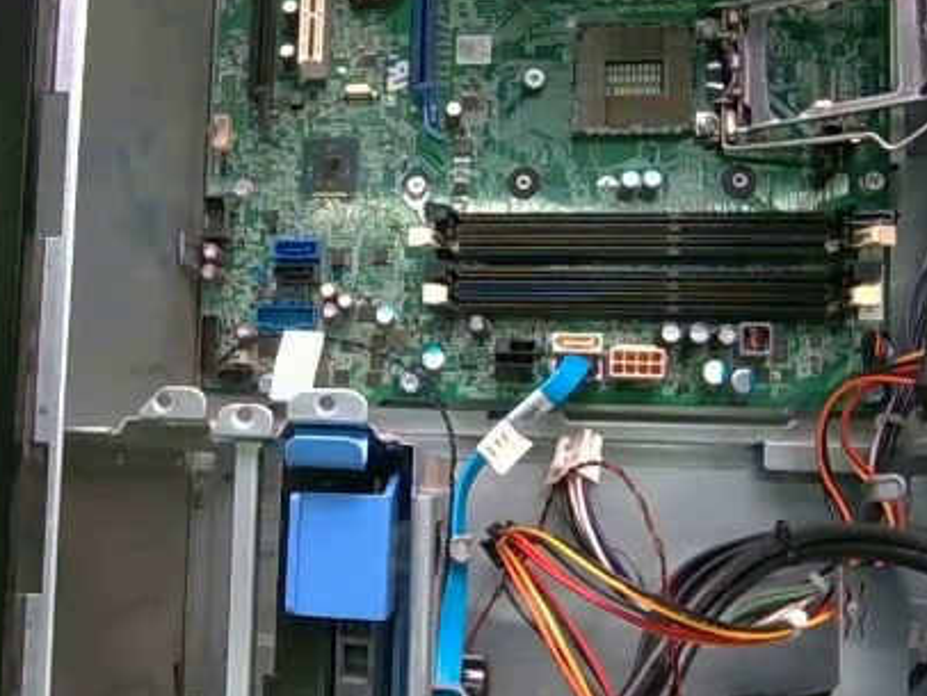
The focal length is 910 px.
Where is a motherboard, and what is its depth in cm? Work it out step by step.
Pixel: (494, 160)
Edges: (210, 127), (884, 137)
Span in pixels = √((884 − 210)² + (137 − 127)²) = 674 px
Physical span ≈ 23.2 cm
Distance from the camera = focal length × physical span ÷ span in pixels = 910 × 23.2 ÷ 674 = 31.3 cm
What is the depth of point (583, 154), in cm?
32.3
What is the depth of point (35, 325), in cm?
19.1
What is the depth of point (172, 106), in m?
0.31
